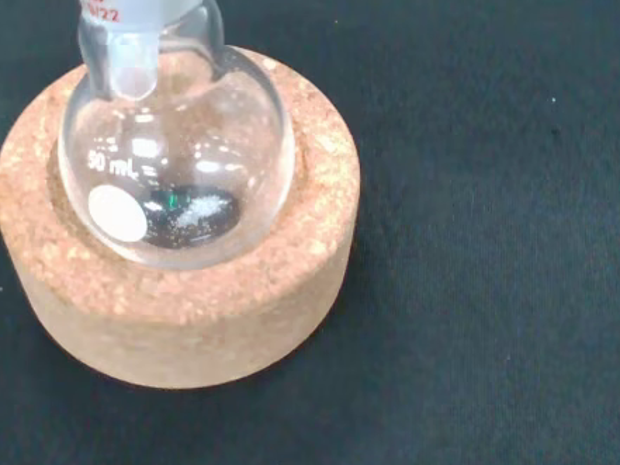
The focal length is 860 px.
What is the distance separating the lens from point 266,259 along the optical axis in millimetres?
175

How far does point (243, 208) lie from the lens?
0.171 meters

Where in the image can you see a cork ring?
(179,287)

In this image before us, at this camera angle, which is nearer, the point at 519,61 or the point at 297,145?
the point at 297,145

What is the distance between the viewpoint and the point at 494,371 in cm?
19.5

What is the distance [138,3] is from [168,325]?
62 millimetres

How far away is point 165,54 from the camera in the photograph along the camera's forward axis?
0.147 m

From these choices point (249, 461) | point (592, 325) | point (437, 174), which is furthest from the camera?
point (437, 174)

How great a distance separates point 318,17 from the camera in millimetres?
259

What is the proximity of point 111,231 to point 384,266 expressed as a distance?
71mm

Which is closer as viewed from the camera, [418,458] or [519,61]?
[418,458]

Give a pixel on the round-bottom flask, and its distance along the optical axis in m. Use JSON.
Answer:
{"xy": [170, 155], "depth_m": 0.160}

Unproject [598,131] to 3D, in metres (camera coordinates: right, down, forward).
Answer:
(0.078, -0.028, 0.239)

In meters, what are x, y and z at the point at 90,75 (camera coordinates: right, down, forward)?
(-0.040, -0.029, 0.156)

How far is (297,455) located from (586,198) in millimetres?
102

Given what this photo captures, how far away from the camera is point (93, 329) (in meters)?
0.170

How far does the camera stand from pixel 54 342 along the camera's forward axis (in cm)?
19.1

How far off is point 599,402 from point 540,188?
59mm

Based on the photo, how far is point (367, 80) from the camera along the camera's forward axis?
0.245 meters
